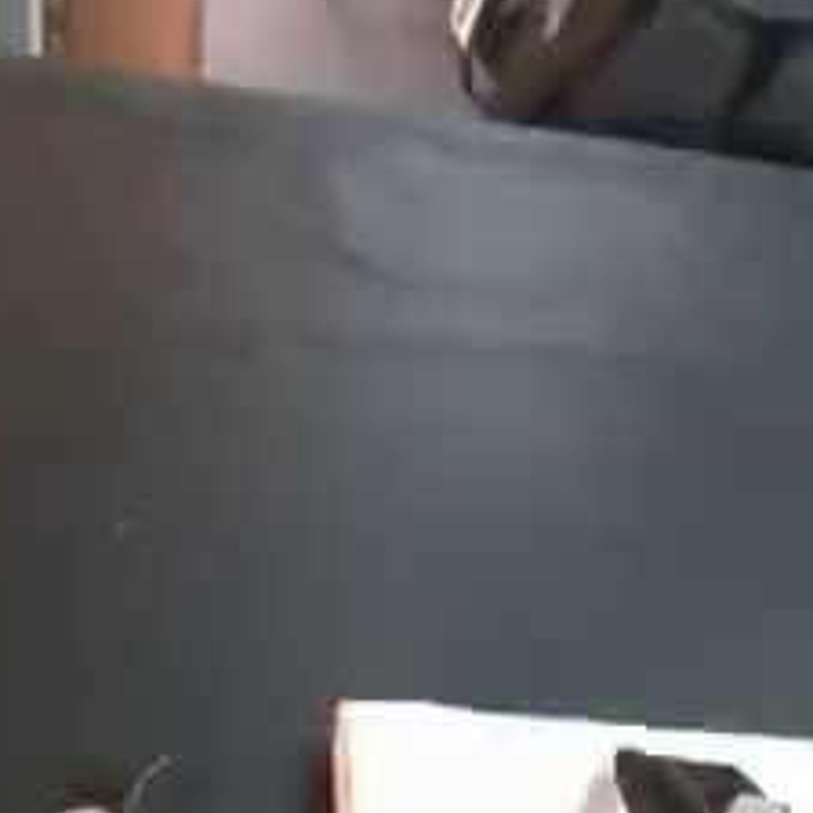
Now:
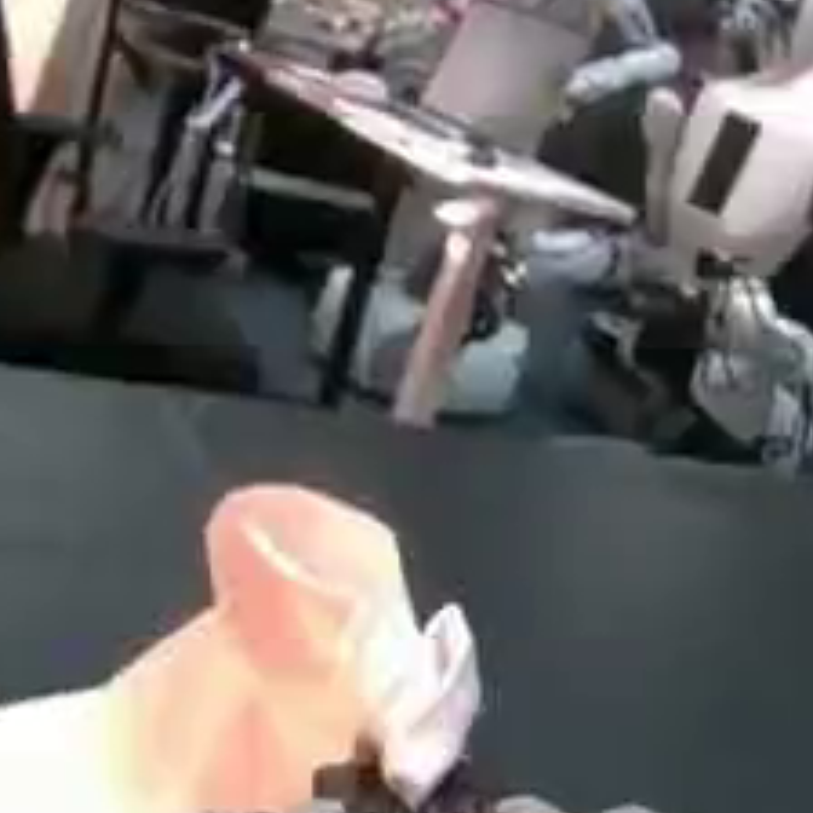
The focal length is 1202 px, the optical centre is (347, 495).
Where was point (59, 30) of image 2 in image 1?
out of view
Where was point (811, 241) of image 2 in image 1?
out of view
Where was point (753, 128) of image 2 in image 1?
out of view
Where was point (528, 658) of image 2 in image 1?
out of view
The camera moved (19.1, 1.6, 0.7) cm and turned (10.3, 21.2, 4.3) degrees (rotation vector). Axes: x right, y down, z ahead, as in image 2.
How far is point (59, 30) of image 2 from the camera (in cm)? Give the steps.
In image 1: out of view, so can't triangulate
Estimated depth ≈ 231.2 cm
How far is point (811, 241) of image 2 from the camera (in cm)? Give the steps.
In image 1: out of view, so can't triangulate
Estimated depth ≈ 193.5 cm
